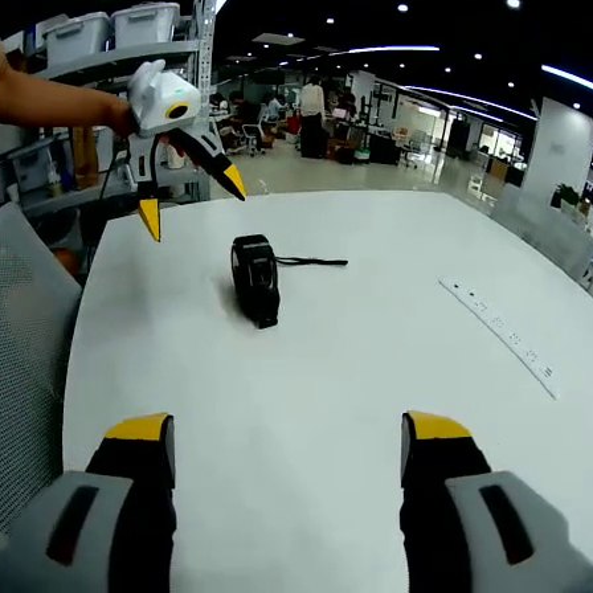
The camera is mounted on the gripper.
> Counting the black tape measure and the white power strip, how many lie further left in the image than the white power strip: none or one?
one
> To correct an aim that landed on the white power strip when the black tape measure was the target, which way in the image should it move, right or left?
left
